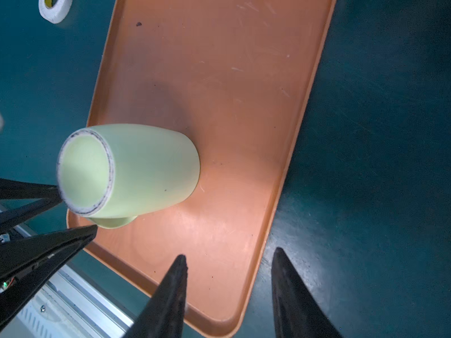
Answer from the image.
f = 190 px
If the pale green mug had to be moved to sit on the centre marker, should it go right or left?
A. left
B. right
B.

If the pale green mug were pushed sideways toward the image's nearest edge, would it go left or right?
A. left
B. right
A.

